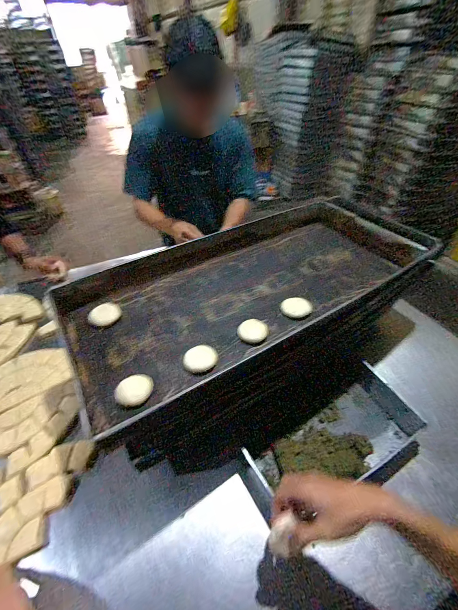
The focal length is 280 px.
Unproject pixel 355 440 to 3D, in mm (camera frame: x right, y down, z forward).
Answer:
(273, 293, 595)

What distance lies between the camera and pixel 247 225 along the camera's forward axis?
82.1 cm

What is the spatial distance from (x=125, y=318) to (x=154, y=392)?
191 mm

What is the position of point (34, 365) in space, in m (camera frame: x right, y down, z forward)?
(-0.511, 0.160, 0.726)

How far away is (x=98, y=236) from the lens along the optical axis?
2.403 m

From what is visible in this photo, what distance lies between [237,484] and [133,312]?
41.4 centimetres

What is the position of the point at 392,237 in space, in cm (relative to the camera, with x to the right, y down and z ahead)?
(43.7, -18.1, 74.1)

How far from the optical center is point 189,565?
46.8cm

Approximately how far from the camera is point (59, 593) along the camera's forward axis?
44.0 centimetres

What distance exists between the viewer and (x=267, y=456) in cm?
58.8

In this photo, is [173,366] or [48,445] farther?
[48,445]

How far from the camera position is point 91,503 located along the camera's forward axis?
52.5 centimetres

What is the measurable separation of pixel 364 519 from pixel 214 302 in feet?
1.476

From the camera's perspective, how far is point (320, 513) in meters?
0.363

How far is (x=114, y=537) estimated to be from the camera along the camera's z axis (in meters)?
0.489

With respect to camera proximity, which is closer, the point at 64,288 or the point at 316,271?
the point at 64,288

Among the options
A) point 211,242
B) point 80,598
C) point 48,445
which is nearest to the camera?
point 80,598

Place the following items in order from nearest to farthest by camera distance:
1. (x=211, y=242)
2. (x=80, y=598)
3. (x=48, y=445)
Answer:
(x=80, y=598) → (x=48, y=445) → (x=211, y=242)

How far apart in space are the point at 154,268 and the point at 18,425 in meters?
0.466

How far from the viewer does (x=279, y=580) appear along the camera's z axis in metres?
0.458

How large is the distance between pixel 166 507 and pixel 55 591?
0.194 metres

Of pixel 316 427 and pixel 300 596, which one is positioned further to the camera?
pixel 316 427

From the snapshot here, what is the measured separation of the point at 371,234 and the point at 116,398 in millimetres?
749
